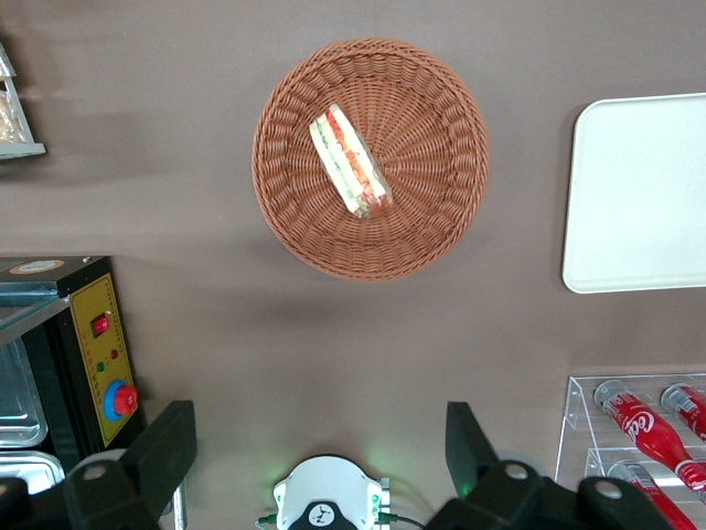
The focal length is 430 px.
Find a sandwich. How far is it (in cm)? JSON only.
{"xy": [351, 161], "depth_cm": 48.4}
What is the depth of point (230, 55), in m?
0.542
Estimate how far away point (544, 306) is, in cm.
64.3
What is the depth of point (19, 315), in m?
0.470
